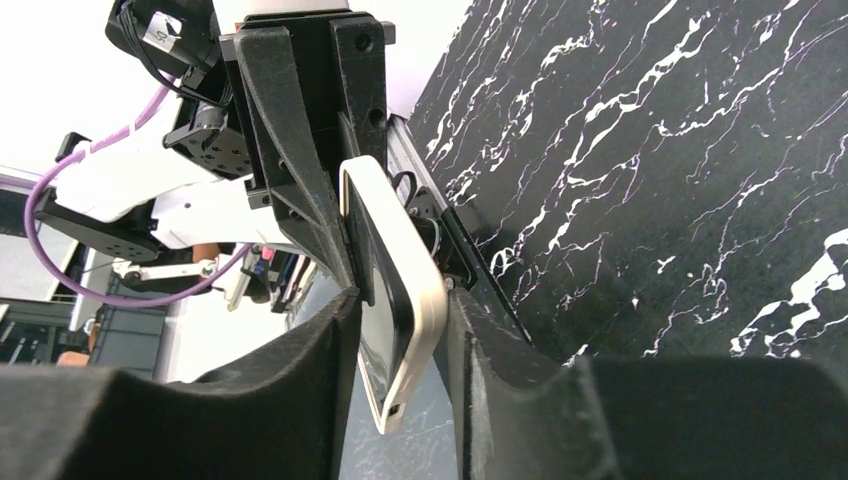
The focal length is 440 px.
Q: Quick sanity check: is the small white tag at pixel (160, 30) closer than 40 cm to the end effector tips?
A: yes
